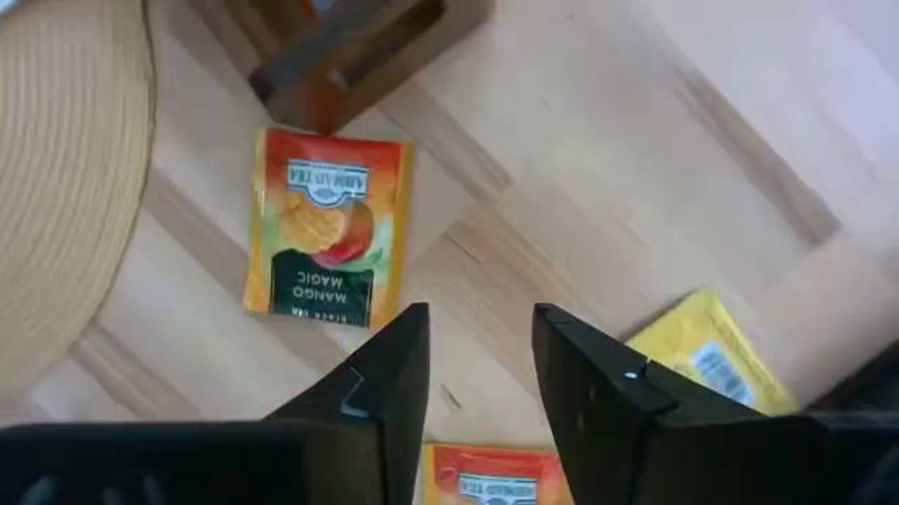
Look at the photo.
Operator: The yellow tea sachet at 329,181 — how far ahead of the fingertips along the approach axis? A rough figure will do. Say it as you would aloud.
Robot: Nine centimetres.
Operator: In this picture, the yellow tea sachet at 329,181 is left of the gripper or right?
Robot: Left.
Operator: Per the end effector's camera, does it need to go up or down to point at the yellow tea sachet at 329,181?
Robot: Up.
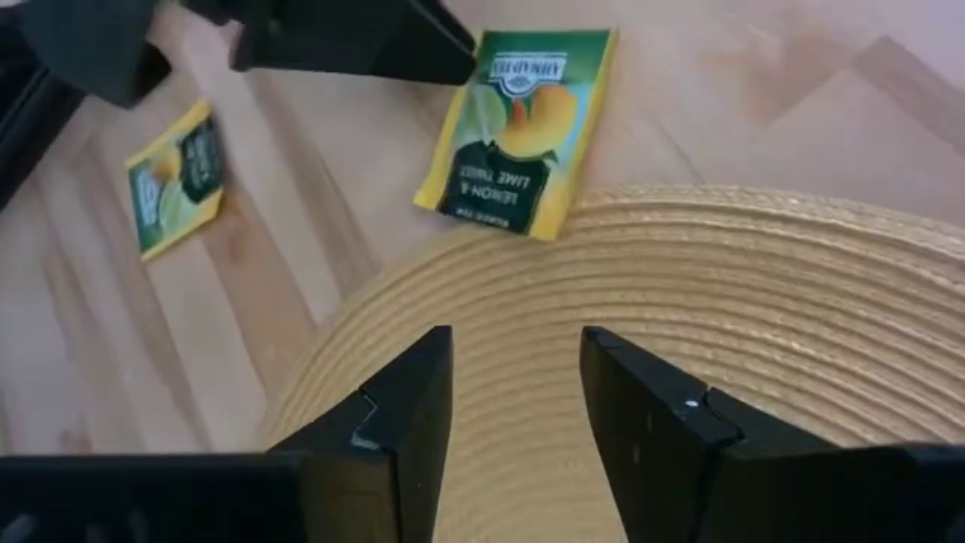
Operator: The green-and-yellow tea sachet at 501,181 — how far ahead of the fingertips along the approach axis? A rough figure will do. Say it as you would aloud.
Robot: Nine centimetres.
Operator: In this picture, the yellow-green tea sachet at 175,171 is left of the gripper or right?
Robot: Left.
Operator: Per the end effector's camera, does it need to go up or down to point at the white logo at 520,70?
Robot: Up.
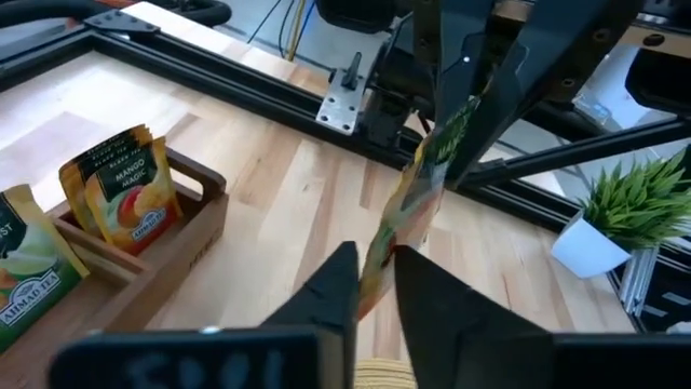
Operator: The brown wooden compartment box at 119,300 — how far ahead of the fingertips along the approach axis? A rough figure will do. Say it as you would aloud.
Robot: Seven centimetres.
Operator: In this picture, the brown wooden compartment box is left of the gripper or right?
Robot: Left.
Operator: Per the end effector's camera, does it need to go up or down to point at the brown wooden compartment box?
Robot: Down.
